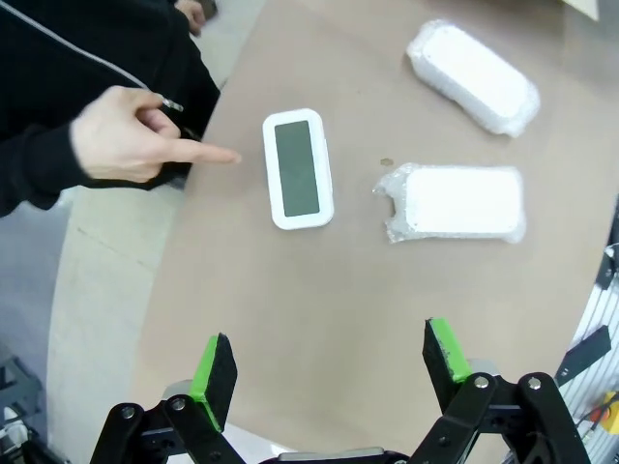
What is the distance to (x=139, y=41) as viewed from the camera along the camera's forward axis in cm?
37.5

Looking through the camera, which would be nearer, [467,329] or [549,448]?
[549,448]

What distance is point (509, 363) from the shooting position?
0.408 metres

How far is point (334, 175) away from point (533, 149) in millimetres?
276

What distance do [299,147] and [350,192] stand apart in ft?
0.288

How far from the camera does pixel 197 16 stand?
56.3 cm

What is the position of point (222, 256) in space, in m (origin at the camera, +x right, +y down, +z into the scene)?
(-0.113, 0.027, 0.453)

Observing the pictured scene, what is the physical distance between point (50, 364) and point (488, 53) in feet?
7.616

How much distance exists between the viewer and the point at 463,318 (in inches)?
16.34

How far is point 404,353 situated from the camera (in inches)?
16.79

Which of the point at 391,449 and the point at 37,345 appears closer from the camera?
the point at 391,449

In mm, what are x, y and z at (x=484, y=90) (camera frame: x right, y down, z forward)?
(207, -172, 352)

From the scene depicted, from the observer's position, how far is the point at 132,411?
92 millimetres

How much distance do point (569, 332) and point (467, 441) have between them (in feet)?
1.554

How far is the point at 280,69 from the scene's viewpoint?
43.5cm

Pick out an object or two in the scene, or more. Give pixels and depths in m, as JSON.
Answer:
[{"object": "bare white clock", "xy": [298, 168], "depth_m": 0.390}]

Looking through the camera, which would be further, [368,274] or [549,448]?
[368,274]

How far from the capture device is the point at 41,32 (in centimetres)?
23.7
